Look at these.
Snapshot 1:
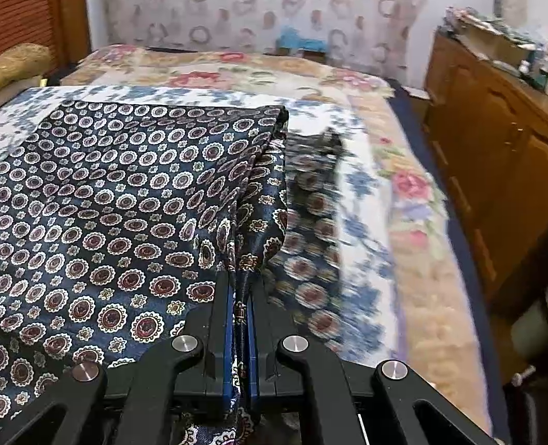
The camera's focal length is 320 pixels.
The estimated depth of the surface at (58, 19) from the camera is 99 cm.
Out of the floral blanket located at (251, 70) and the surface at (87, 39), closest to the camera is the floral blanket located at (251, 70).
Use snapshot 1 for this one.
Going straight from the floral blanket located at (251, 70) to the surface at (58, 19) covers 94 cm.
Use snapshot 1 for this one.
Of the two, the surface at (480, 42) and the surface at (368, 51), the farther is the surface at (368, 51).
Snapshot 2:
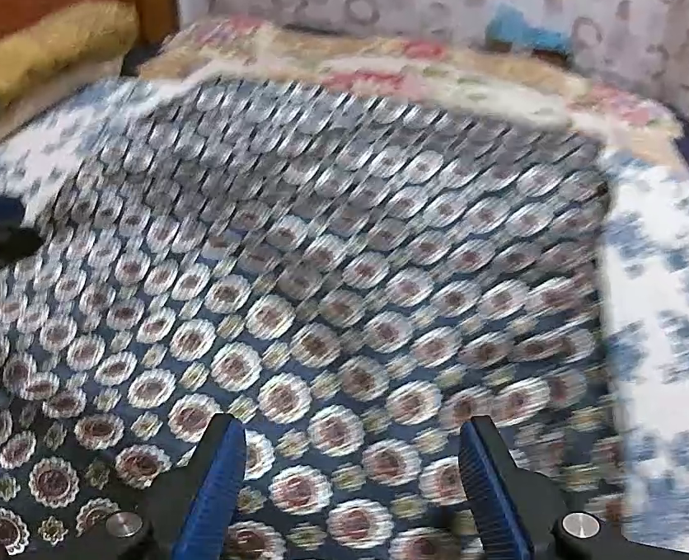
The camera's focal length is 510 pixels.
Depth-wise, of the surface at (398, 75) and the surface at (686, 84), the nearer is the surface at (398, 75).
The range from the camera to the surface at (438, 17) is 192 cm.
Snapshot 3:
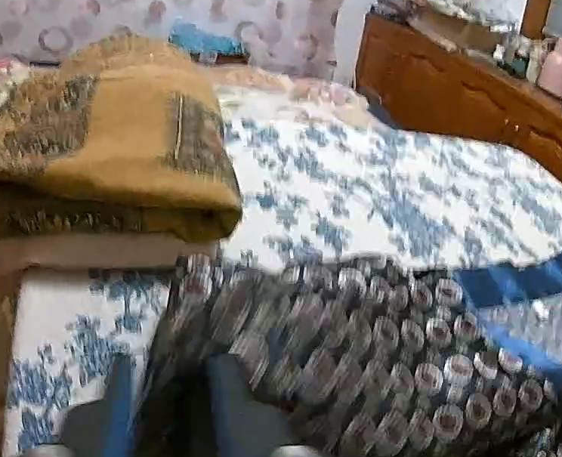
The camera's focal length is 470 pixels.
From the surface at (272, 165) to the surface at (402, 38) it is 202 cm.
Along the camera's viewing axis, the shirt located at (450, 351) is 16 cm out.
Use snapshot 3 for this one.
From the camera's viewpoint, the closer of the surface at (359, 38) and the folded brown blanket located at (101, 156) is the folded brown blanket located at (101, 156).
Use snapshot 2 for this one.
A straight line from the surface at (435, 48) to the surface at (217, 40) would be 63 cm long.
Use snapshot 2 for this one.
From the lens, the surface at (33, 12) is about 89 cm away.
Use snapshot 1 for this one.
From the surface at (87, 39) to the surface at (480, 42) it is 239 cm.
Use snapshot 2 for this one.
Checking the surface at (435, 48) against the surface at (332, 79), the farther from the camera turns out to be the surface at (435, 48).
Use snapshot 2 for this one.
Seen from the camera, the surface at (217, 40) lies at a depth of 132 cm.
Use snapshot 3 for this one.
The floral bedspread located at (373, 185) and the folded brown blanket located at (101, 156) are 25 cm apart.
